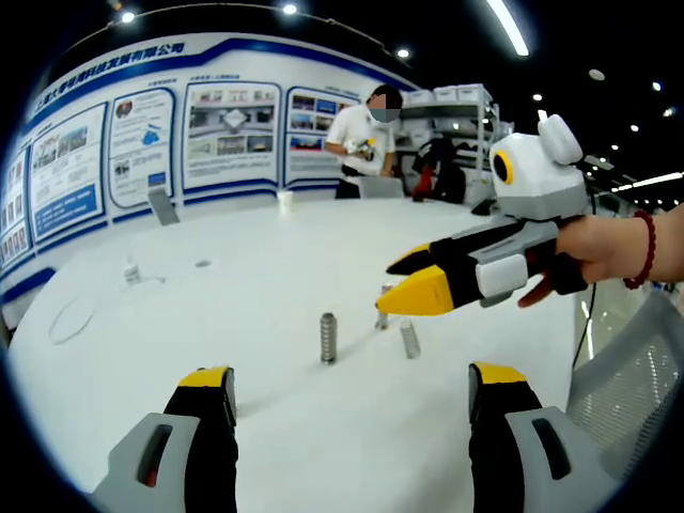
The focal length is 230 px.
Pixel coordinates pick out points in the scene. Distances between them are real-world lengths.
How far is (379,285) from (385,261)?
0.110 meters

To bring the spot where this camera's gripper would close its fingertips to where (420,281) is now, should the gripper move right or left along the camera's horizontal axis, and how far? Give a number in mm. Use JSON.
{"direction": "right", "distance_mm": 39}

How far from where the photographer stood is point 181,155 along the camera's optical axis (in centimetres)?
142.8

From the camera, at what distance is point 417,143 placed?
2345mm

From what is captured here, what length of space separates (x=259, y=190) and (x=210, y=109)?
0.994 meters

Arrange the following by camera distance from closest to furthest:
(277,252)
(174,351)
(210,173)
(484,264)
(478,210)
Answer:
(484,264), (174,351), (277,252), (478,210), (210,173)

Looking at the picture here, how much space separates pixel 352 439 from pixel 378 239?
52.1cm

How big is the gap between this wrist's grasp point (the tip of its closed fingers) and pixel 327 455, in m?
0.087

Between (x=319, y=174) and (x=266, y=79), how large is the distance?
1252mm

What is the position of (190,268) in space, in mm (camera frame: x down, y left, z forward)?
(14, 330, 395)

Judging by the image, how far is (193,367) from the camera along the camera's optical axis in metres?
0.182

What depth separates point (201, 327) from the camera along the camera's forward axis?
0.797 feet

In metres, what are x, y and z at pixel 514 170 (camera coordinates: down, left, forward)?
(-0.064, -0.116, 0.117)

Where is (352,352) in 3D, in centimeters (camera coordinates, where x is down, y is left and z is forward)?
(9.8, -0.5, 23.2)

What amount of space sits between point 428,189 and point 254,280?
2.284 m

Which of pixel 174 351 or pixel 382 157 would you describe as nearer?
pixel 174 351

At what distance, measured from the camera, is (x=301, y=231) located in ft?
2.169

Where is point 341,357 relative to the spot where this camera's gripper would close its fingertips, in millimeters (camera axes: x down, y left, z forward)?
(42, 10, 109)

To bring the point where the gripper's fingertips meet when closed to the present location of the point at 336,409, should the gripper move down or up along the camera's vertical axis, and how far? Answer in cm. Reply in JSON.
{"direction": "down", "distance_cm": 6.8}

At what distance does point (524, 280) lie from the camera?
0.344ft

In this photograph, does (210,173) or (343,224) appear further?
(210,173)

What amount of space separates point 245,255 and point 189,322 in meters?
0.242

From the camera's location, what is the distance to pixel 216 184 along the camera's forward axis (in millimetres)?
1757

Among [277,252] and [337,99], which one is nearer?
[277,252]

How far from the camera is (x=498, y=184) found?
15.1cm

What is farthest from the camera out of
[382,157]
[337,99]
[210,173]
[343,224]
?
[337,99]

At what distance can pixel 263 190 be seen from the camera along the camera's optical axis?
2086 mm
